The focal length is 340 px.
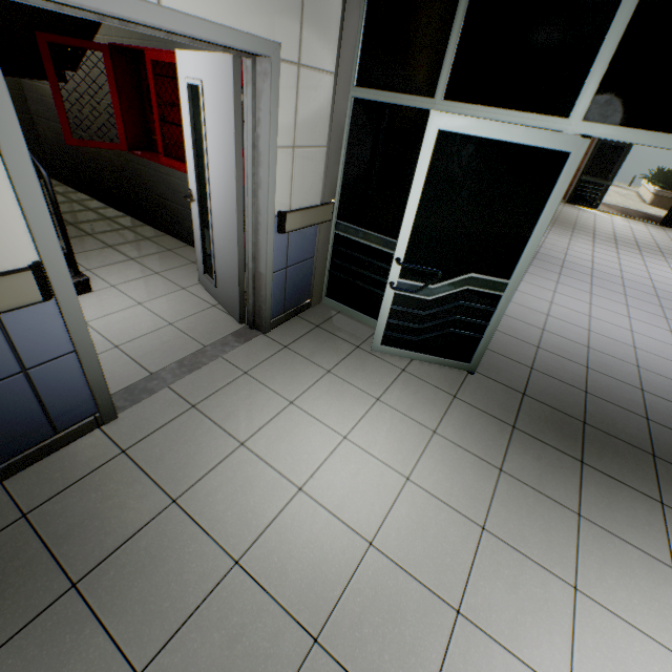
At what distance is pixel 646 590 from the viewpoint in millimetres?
1850

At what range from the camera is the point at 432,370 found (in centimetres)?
319

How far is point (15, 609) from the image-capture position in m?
1.43

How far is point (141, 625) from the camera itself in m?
1.45

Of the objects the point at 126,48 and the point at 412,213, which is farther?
the point at 126,48

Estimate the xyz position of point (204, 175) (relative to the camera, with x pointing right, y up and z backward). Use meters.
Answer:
(-1.18, 1.44, -3.01)

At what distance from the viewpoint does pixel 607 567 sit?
6.31ft

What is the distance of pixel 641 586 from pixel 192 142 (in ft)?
14.4

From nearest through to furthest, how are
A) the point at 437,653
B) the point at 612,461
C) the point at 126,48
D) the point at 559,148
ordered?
1. the point at 437,653
2. the point at 559,148
3. the point at 612,461
4. the point at 126,48

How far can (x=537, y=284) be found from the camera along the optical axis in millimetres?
5406

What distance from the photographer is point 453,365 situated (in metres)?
3.22

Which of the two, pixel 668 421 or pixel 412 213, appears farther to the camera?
pixel 668 421

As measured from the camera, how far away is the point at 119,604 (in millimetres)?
1492

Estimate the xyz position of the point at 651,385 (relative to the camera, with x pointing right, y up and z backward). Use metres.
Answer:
(3.28, -0.52, -3.49)

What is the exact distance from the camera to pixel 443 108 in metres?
2.47

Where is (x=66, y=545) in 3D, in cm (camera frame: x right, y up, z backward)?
(-132, -102, -164)

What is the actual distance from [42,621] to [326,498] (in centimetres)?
134

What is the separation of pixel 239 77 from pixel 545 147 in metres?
2.05

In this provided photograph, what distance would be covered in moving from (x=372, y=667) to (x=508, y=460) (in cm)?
158

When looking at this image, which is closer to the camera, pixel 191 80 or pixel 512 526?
pixel 512 526

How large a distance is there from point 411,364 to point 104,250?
4.02 metres

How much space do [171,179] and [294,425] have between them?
149 inches

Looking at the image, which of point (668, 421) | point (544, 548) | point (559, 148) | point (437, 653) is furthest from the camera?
point (668, 421)
